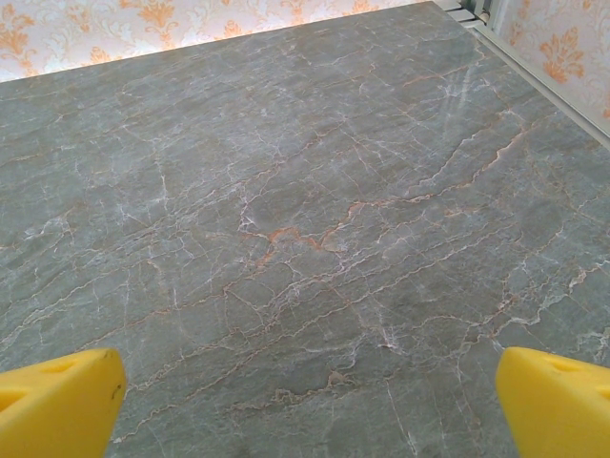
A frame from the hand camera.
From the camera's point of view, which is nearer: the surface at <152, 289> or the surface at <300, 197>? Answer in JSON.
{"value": "surface at <152, 289>"}
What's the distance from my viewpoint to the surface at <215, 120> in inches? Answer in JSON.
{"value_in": 11.1}
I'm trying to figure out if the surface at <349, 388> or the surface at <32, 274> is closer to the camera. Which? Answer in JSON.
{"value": "surface at <349, 388>"}
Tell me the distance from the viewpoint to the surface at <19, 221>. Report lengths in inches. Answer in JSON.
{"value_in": 9.1}
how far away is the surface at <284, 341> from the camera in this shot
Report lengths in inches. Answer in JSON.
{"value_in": 6.6}
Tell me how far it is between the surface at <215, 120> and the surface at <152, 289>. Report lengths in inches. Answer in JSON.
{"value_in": 5.7}
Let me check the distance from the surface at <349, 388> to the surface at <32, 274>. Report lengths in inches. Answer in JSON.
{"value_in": 7.2}
